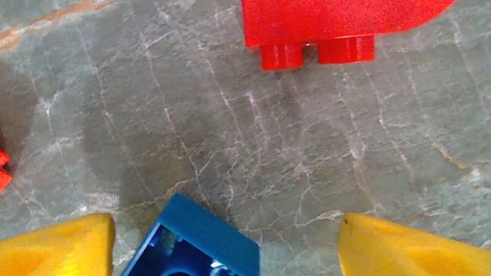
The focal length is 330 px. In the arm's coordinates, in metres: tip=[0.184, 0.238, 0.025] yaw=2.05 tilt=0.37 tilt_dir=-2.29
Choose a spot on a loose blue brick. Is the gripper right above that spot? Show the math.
Loose blue brick: at (183, 264)
Spot straight below the gripper: (227, 229)
Error right in the image ≈ -0.010 m
Error up in the image ≈ -0.007 m
Image right, in the arm's axes = (cos(yaw), sin(yaw)) = (cos(2.05), sin(2.05)) = (-0.461, 0.887)
Image up, in the arm's axes = (-sin(yaw), cos(yaw)) = (-0.887, -0.461)
Move = error right × image right + error up × image up = -0.010 × (-0.461, 0.887) + (-0.007) × (-0.887, -0.461) = (0.011, -0.006) m
Goal = tip + move = (0.184, 0.238) + (0.011, -0.006) = (0.195, 0.232) m
Distance to move = √(0.011² + (-0.006)²) = 0.013 m
Lined up (within 0.02 m)? 0.013 < 0.02, so yes
